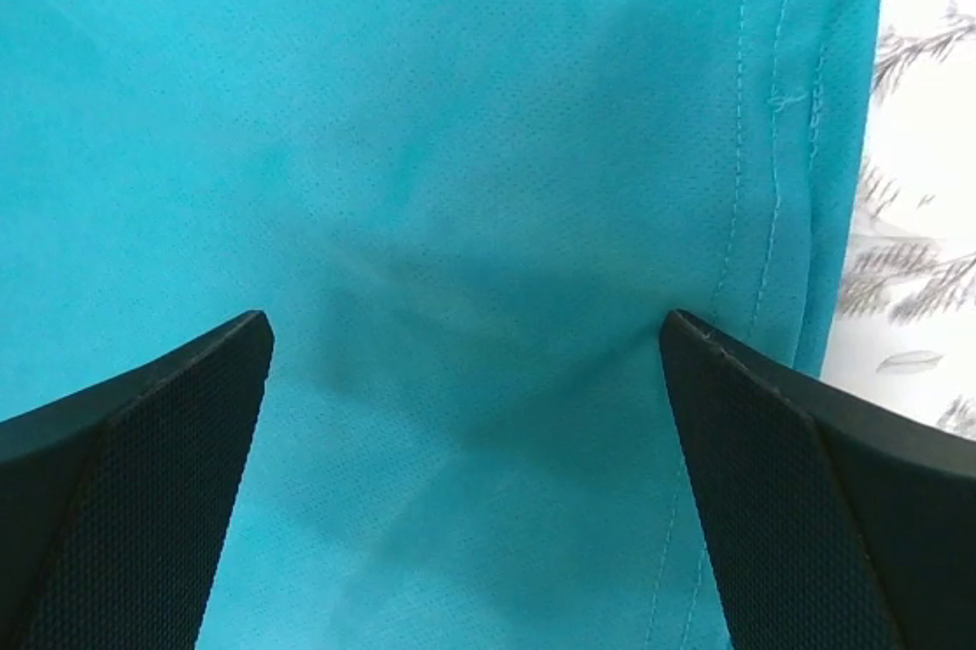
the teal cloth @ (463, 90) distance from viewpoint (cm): 16.1
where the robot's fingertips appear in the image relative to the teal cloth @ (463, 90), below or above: below
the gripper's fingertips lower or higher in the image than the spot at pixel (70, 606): higher
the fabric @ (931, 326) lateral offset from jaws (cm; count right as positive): +9.6
